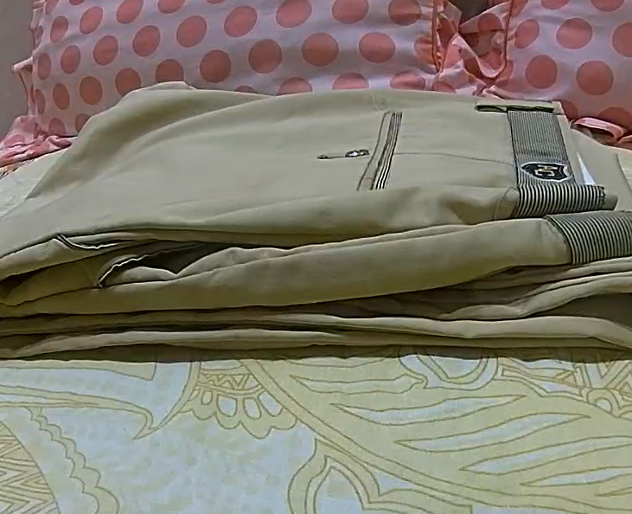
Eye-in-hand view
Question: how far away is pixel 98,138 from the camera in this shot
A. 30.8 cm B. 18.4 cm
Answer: A.

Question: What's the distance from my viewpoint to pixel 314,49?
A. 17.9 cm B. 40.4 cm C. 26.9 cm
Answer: B.

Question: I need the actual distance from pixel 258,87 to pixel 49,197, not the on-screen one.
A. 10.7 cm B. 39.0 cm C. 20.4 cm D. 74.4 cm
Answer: C.

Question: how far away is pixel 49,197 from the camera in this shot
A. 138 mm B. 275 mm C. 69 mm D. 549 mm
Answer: B.

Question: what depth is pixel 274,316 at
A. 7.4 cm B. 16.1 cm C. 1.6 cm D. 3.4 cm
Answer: B.

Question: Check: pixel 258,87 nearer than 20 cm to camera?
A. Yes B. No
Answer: B.

